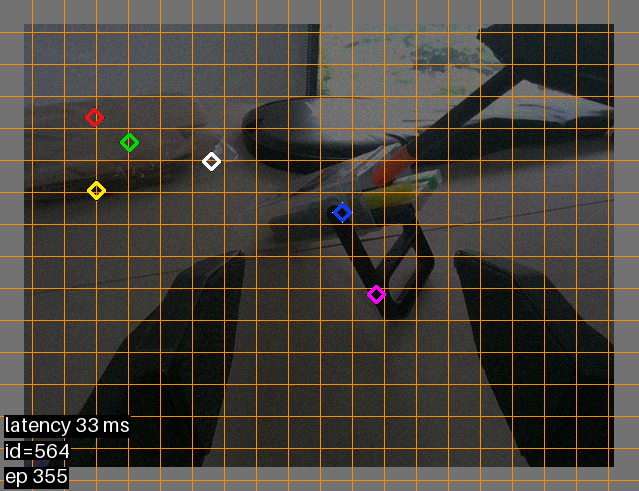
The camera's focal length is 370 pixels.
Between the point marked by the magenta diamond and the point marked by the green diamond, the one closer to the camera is the point marked by the magenta diamond.
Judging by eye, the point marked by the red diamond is 16 inches from the camera.
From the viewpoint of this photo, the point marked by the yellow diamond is 13 inches away.
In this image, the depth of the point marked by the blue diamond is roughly 8 inches.
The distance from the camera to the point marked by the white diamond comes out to 15 inches.
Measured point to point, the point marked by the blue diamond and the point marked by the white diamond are 10 inches apart.
